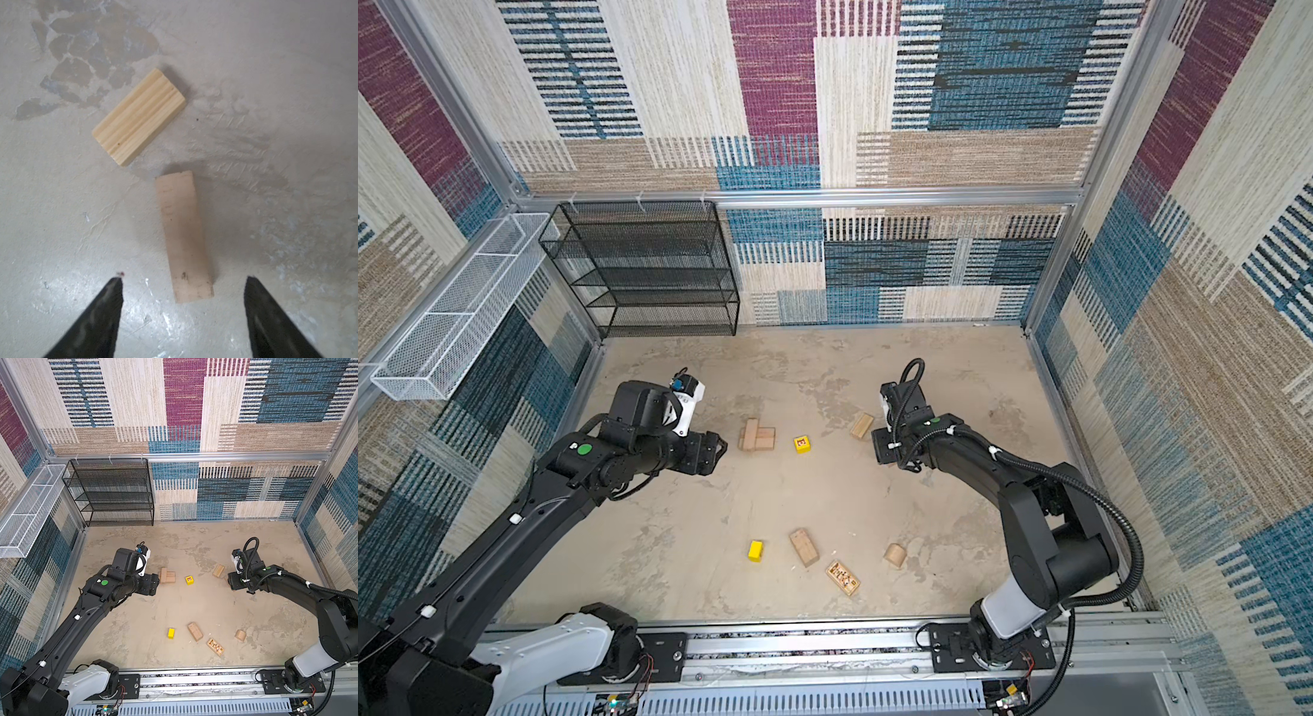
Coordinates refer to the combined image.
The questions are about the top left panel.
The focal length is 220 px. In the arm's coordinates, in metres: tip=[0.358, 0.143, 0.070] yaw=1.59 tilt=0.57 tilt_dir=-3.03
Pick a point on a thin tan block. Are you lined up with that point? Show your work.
Thin tan block: at (184, 237)
Where the gripper would land: (185, 263)
Gap right in the image ≈ -0.001 m
Gap up in the image ≈ 0.015 m
Image right, in the arm's axes = (cos(yaw), sin(yaw)) = (cos(1.59), sin(1.59)) = (-0.019, 1.000)
Image up, in the arm's axes = (-sin(yaw), cos(yaw)) = (-1.000, -0.019)
Move = gap right · image right + gap up · image up = -0.001 · (-0.019, 1.000) + 0.015 · (-1.000, -0.019) = (-0.015, -0.001) m
New position = tip + move = (0.358, 0.143) + (-0.015, -0.001) = (0.343, 0.142) m
Length of the move = √((-0.015)² + (-0.001)²) = 0.015 m
Lined up (within 0.02 m)? 0.015 < 0.02, so yes
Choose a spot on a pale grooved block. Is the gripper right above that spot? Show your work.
Pale grooved block: at (139, 116)
Where the gripper would land: (185, 263)
Gap right in the image ≈ -0.029 m
Gap up in the image ≈ 0.088 m
Image right, in the arm's axes = (cos(yaw), sin(yaw)) = (cos(1.59), sin(1.59)) = (-0.019, 1.000)
Image up, in the arm's axes = (-sin(yaw), cos(yaw)) = (-1.000, -0.019)
Move = gap right · image right + gap up · image up = -0.029 · (-0.019, 1.000) + 0.088 · (-1.000, -0.019) = (-0.087, -0.031) m
New position = tip + move = (0.358, 0.143) + (-0.087, -0.031) = (0.271, 0.112) m
Length of the move = √((-0.087)² + (-0.031)²) = 0.092 m
Lined up (within 0.02 m)? 0.092 ≥ 0.02, so no
